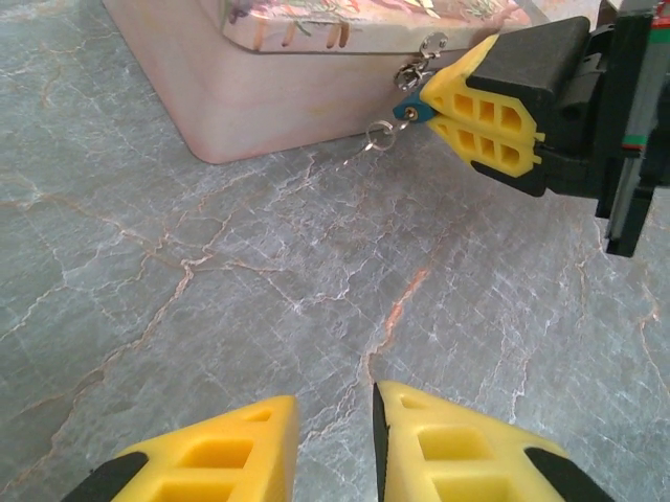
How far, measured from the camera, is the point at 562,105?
14.5cm

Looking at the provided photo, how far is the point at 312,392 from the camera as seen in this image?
178 mm

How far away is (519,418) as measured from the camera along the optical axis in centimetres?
22.0

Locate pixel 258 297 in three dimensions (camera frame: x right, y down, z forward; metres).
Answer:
(-0.033, 0.021, 0.189)

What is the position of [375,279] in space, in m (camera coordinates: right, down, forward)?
(0.025, 0.015, 0.224)

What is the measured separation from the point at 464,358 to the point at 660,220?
1.160 ft

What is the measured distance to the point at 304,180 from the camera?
23.7 centimetres

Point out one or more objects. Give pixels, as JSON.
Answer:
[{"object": "thin wire ring", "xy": [379, 133]}]

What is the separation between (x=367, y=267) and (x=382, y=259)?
12mm

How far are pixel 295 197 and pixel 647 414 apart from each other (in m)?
0.267

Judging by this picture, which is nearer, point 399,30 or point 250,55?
point 250,55

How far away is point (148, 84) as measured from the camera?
0.223 meters

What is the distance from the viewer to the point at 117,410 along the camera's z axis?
14.5 centimetres

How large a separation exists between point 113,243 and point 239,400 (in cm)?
8.4

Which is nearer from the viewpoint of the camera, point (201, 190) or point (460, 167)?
point (201, 190)

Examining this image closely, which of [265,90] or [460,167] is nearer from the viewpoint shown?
[265,90]

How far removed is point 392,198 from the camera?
0.263 meters

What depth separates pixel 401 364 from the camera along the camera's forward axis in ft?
0.673
